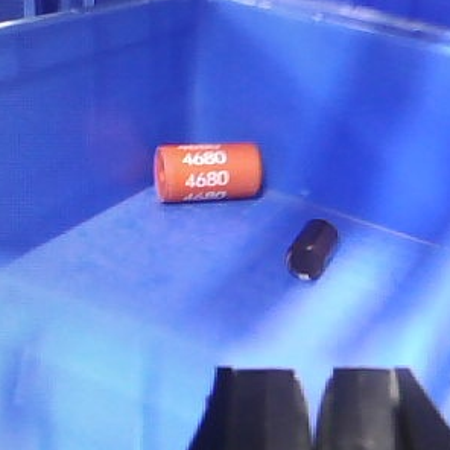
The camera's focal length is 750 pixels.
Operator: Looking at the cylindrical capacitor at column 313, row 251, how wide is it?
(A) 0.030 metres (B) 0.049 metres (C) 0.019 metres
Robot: A
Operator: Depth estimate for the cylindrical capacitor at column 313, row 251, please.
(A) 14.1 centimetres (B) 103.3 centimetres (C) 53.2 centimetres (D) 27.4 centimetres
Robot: C
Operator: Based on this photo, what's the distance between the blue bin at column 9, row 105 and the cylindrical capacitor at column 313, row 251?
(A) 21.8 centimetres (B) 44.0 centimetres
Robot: A
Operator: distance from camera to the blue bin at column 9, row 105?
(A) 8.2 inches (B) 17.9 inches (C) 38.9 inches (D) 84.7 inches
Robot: B
